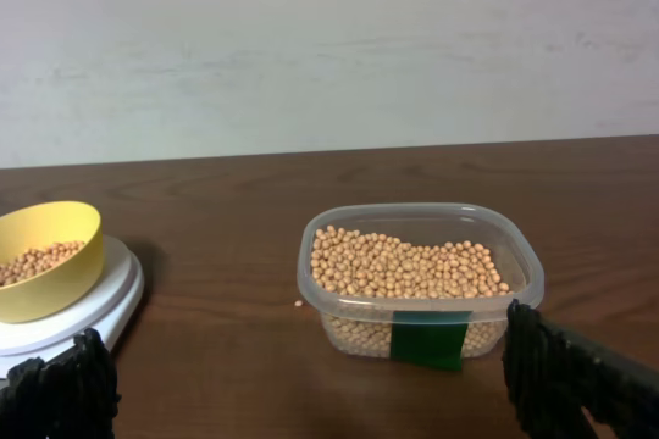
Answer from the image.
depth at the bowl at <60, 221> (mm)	365
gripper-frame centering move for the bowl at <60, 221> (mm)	left 219 and down 84
